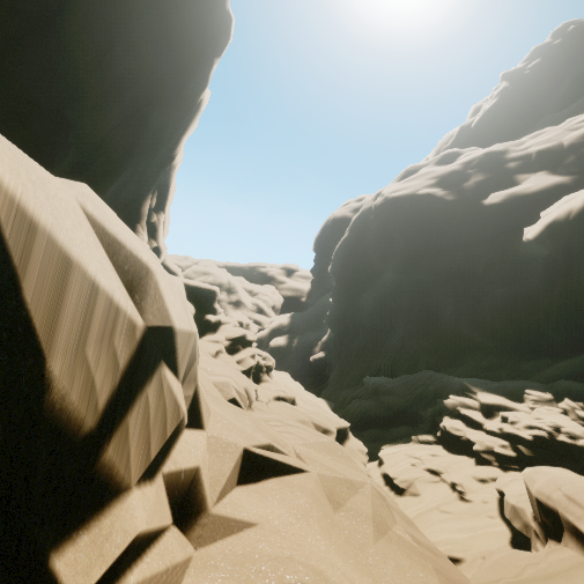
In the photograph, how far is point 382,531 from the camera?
12.2ft

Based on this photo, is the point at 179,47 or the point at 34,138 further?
the point at 179,47

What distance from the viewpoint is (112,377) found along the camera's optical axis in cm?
131

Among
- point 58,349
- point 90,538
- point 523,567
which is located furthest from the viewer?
point 523,567

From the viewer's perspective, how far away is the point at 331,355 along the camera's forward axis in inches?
2294

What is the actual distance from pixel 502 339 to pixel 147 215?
27743mm

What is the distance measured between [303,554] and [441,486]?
1710 cm

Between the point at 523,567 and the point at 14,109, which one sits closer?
the point at 523,567

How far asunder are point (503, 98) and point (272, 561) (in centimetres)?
7152

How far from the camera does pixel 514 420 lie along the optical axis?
1880 cm

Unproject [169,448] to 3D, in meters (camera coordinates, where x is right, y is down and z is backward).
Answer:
(-0.79, 1.00, -2.32)

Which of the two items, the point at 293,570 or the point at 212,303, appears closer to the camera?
the point at 293,570

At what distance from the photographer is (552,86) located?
189ft

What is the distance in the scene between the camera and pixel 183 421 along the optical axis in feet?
7.87

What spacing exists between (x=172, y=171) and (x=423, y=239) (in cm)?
2657

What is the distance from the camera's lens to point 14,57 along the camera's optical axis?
42.5 feet

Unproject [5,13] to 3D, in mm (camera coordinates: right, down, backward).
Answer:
(-10393, -10073, -12747)

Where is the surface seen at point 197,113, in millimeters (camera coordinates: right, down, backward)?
(-5688, -10577, -21671)

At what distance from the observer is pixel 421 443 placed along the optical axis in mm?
21000

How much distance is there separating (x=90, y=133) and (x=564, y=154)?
40381mm

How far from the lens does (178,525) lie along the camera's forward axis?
2302mm

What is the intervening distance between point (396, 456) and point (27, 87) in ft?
77.8

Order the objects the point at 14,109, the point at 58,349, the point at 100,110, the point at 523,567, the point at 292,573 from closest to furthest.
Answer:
1. the point at 58,349
2. the point at 292,573
3. the point at 523,567
4. the point at 14,109
5. the point at 100,110
